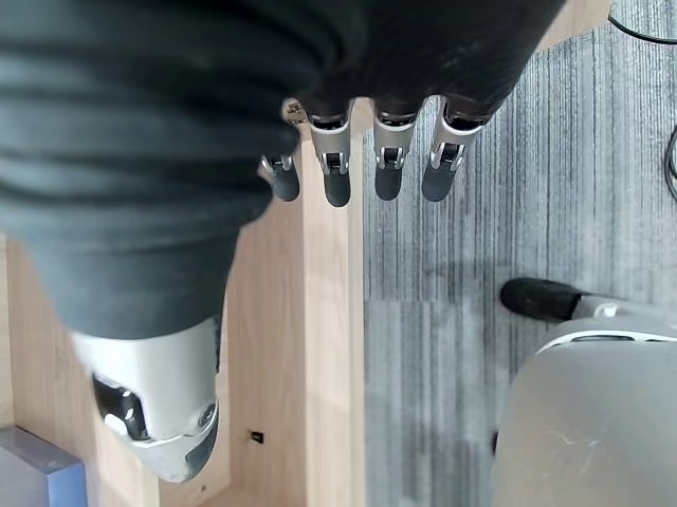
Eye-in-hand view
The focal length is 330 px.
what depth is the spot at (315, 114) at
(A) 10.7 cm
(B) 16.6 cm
(A)
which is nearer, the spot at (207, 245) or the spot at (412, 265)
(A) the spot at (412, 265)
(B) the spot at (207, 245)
(B)
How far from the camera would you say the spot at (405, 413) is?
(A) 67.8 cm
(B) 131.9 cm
(A)
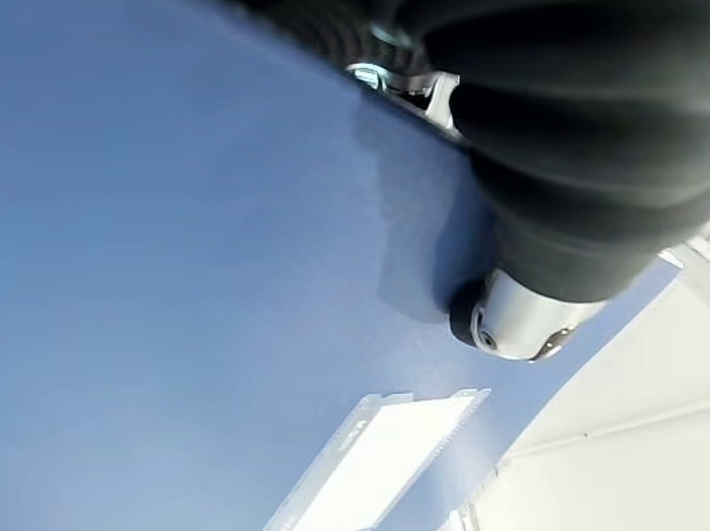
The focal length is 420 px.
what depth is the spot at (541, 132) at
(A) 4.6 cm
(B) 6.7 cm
(B)
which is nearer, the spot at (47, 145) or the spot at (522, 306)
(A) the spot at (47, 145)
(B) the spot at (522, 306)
(A)
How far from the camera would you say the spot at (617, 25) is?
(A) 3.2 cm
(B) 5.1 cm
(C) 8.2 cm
(B)
